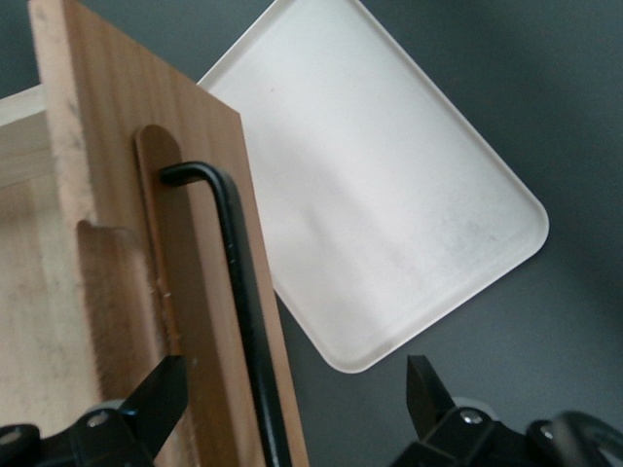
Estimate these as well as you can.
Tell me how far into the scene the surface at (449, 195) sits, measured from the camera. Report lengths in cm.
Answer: Roughly 37.9 centimetres.
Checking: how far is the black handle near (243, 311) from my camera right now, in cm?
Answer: Roughly 14.7 centimetres.
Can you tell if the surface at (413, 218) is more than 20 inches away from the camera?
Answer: No.
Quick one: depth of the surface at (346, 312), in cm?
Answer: Roughly 41.4 centimetres.
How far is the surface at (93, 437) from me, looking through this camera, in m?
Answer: Roughly 0.090 metres.
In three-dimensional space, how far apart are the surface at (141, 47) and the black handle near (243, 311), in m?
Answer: Roughly 0.136 metres.
